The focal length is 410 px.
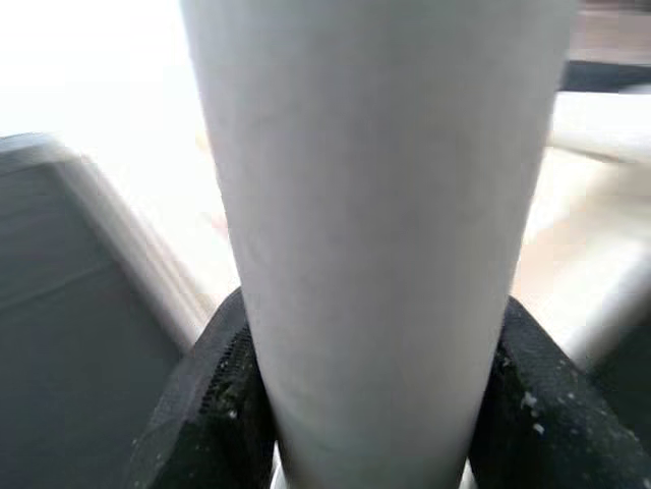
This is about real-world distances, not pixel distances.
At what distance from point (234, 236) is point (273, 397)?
26mm

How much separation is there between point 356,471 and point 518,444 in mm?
23

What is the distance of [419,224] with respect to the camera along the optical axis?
0.047m

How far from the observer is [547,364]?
0.061 m

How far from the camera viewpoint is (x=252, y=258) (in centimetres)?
5.2

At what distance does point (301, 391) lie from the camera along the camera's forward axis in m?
0.057

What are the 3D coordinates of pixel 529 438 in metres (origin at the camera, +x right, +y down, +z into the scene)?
(0.027, 0.027, 0.057)

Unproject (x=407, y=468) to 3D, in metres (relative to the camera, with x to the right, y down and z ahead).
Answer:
(0.011, 0.033, 0.060)

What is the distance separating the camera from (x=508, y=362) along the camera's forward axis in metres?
0.062

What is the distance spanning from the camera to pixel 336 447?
0.059m

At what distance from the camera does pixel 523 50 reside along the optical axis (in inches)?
1.57

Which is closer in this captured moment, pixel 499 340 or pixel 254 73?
pixel 254 73

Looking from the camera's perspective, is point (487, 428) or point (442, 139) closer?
point (442, 139)

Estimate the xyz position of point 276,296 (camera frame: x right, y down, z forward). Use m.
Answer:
(-0.007, 0.007, 0.052)

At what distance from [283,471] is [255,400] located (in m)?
0.019

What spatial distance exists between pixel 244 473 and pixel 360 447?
0.018 meters

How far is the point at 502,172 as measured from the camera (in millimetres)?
46

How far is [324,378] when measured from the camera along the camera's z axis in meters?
0.054
